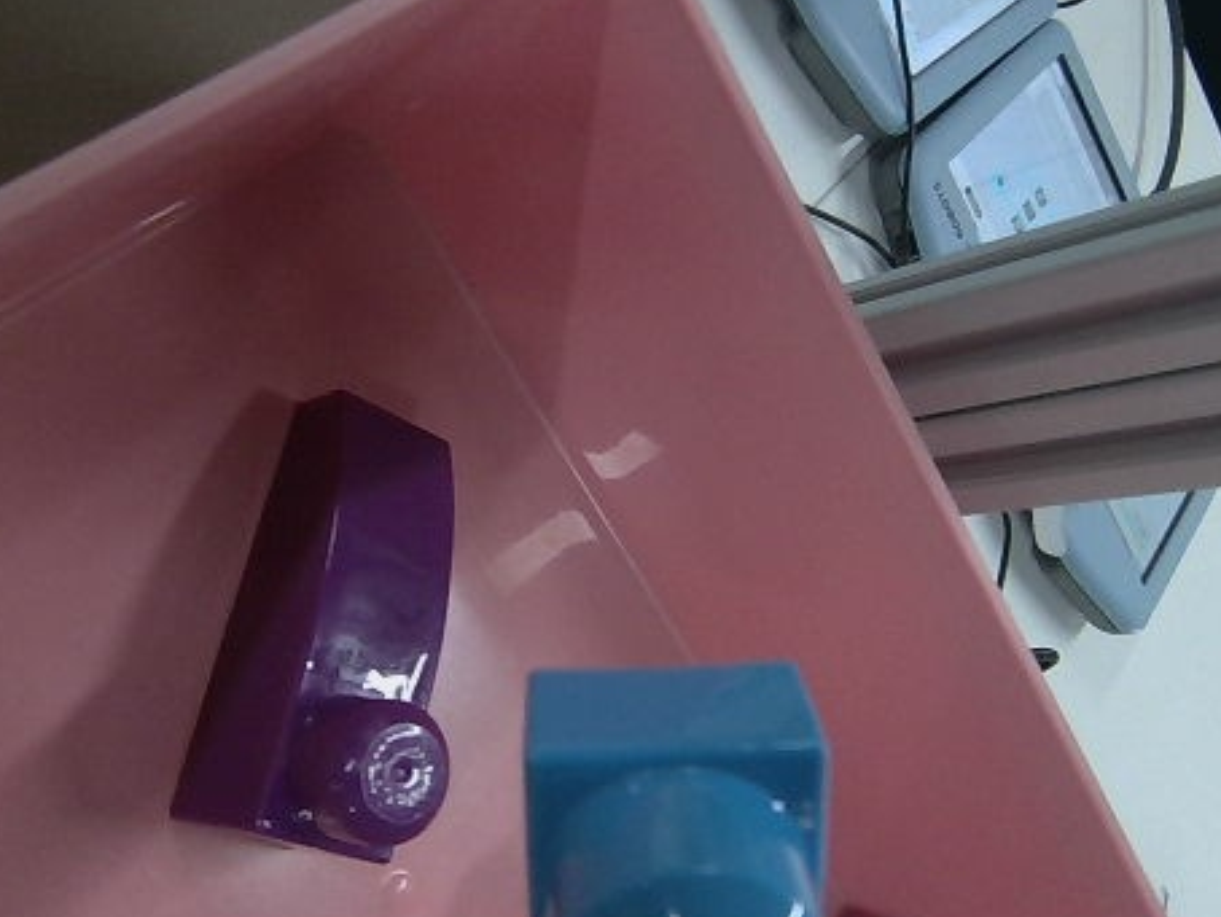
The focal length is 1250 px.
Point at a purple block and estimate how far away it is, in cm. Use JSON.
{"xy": [318, 746], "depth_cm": 22.9}
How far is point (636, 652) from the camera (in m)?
0.347
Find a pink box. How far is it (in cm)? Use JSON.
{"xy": [490, 203], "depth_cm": 30.0}
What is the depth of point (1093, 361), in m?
0.276
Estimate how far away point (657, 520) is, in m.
0.334
